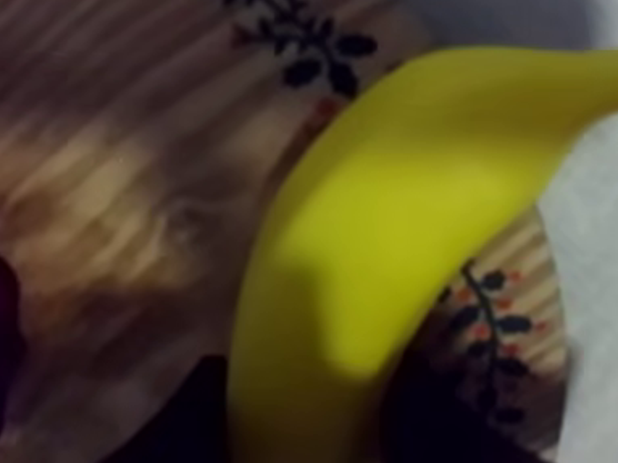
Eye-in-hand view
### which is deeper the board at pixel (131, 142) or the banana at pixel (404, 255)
The board is farther.

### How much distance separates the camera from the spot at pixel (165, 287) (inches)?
Somewhere near 5.8 in.

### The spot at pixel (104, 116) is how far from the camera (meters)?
0.133 m.

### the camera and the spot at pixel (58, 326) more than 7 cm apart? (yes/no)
Yes

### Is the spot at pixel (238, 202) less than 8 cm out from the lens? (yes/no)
No

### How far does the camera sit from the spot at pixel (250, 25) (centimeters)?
It's 12.5 cm away.

